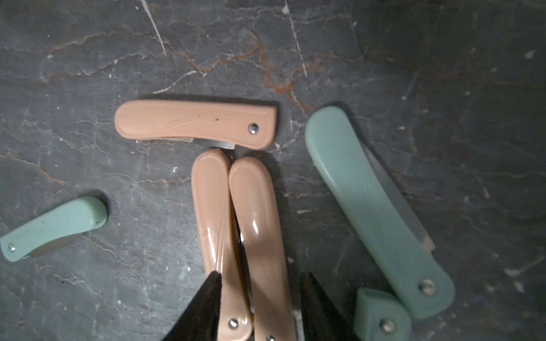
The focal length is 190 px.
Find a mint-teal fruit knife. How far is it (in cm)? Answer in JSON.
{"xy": [80, 216], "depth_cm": 12.9}
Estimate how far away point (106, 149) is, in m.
0.133
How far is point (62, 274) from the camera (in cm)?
14.7
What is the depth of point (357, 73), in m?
0.096
